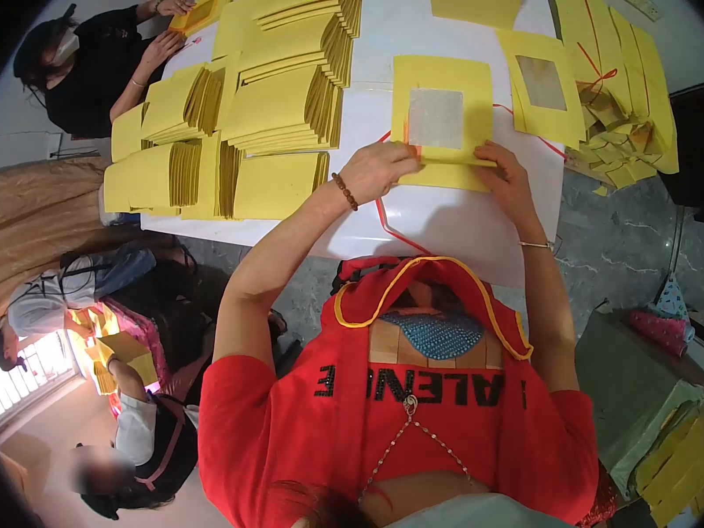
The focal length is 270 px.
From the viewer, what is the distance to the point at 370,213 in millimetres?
490

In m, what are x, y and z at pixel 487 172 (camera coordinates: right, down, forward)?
(0.191, -0.132, 0.335)

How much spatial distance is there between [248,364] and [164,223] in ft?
1.83

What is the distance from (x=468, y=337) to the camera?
0.682ft

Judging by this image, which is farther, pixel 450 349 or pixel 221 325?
pixel 221 325

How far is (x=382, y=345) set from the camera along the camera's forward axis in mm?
209

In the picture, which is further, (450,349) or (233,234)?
(233,234)

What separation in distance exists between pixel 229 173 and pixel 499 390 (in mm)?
525

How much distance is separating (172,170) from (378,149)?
1.142 ft

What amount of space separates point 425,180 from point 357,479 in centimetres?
38.1

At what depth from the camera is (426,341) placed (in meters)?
0.21

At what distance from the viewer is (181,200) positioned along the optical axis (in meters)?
0.41

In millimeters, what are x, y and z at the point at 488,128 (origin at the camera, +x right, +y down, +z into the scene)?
(209, -213, 344)

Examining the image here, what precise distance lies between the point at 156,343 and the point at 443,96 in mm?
1253

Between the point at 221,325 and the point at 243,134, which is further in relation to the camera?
the point at 243,134

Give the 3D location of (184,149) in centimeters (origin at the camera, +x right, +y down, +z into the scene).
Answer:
(-30.3, -20.4, 38.7)

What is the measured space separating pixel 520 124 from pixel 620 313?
173.0 centimetres

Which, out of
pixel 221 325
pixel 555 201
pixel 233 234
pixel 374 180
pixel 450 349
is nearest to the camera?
pixel 450 349

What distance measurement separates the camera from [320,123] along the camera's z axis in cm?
37.2

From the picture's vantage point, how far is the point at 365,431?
160 mm

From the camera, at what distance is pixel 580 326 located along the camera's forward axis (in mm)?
1213

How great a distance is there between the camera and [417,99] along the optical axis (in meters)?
0.36

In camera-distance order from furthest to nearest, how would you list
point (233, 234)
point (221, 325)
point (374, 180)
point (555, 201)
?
point (233, 234)
point (555, 201)
point (374, 180)
point (221, 325)
